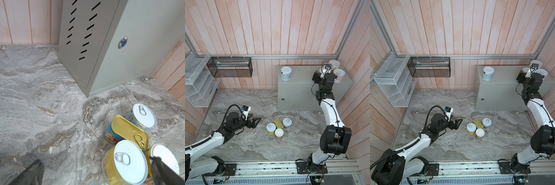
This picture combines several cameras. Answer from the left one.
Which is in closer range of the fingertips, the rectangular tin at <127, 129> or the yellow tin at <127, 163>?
yellow tin
